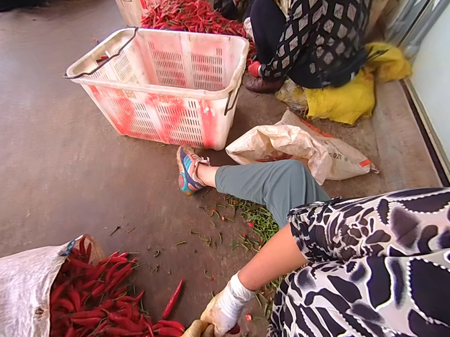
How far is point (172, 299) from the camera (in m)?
0.627
